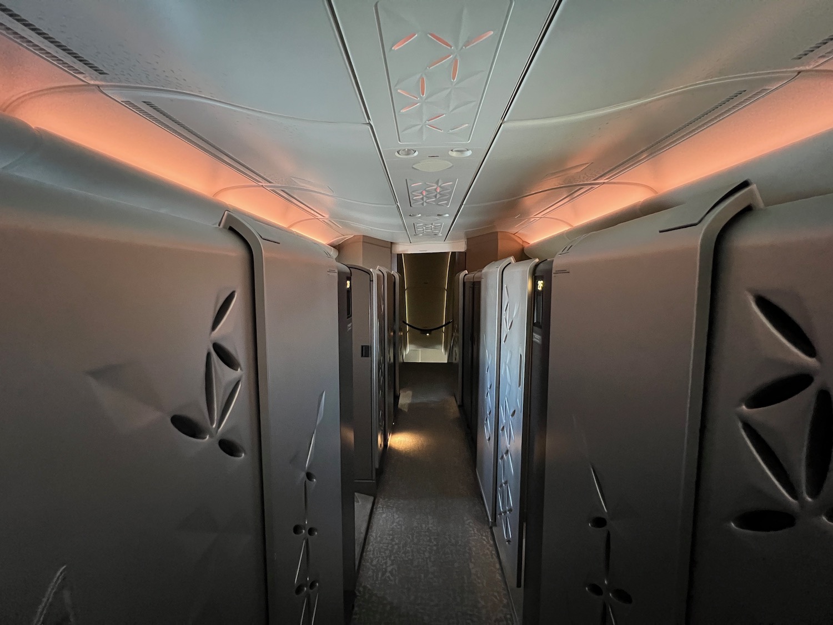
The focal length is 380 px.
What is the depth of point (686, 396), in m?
0.619
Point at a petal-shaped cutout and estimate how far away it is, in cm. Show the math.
Pixel: (769, 460)
Edge pixels: (742, 421), (796, 499)
Apparent size = sqrt((796 - 742)^2 + (499 - 421)^2) = 95 px
Actual size ≈ 14.0 cm
Distance = focal length * actual size / apparent size = 380 * 14.0 / 95 = 56.0 cm
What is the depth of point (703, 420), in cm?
60.9
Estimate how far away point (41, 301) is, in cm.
45.7
